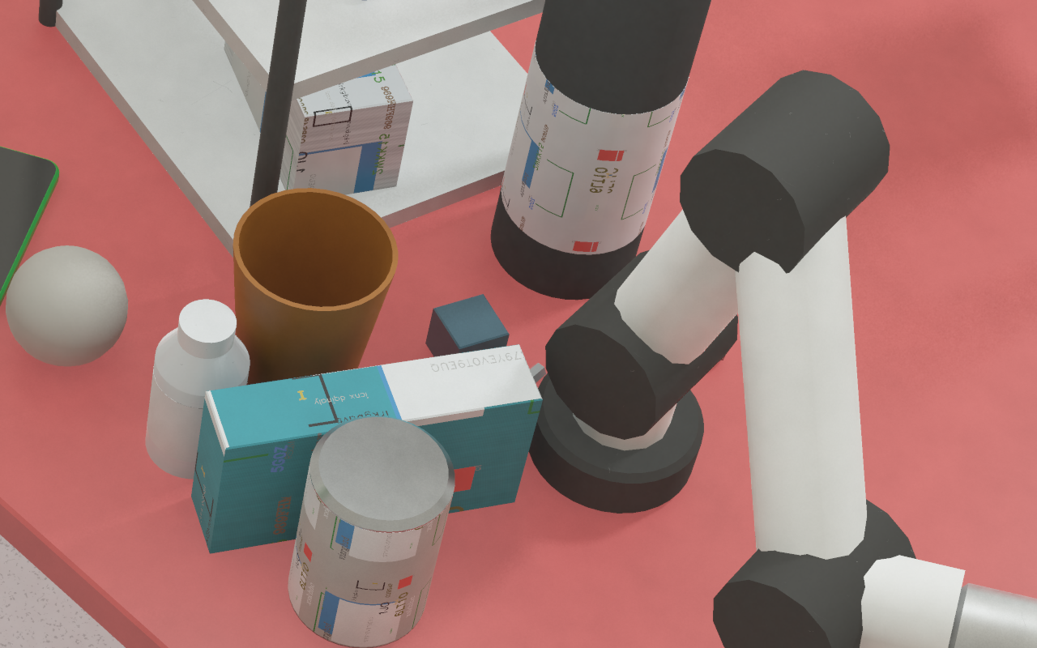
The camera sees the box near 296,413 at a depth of 1.50 m.
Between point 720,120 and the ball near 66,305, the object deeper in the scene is point 720,120.
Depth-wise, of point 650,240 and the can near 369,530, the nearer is the can near 369,530.
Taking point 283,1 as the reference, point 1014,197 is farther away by 0.32 m.
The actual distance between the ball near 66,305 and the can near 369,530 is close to 0.24 m.
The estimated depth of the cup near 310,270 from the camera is 1.61 m.
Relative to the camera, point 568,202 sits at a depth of 1.65 m.
